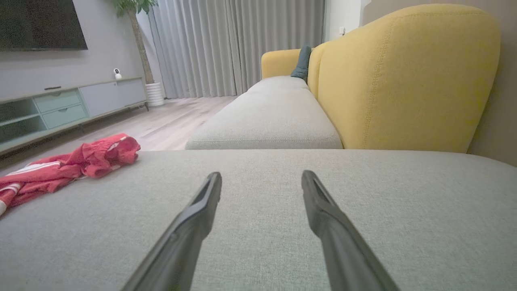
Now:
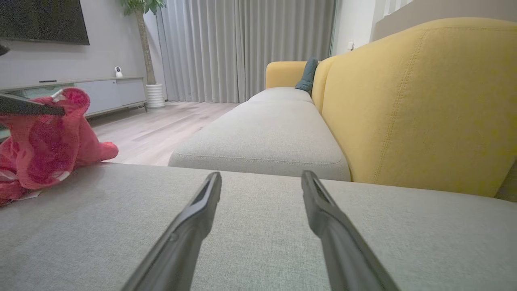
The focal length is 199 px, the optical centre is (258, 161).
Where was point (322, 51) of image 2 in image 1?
[315, 38]
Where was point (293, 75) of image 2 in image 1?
[288, 64]
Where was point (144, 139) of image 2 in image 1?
[151, 136]
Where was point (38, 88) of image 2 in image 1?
[45, 95]
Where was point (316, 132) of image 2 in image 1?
[311, 114]
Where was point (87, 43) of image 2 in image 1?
[85, 48]
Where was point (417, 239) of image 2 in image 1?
[383, 176]
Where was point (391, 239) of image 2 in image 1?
[364, 177]
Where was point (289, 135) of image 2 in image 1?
[288, 118]
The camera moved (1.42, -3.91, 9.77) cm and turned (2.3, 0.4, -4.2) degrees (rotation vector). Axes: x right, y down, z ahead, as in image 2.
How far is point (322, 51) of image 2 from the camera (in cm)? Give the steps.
Same point in image 1: (315, 38)
Lens distortion: small
Corrected for the turn = (315, 38) rotated by (-2.3, -0.4, 4.2) degrees = (321, 53)
Shift in y = 53 − 51 = 2 px, too small to triangulate
Depth ≈ 322.9 cm
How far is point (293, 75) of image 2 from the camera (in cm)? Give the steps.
Same point in image 1: (288, 64)
Lens distortion: small
Corrected for the turn = (288, 64) rotated by (-2.3, -0.4, 4.2) degrees = (293, 76)
Shift in y = 76 − 75 = 1 px, too small to triangulate
Depth ≈ 254.7 cm
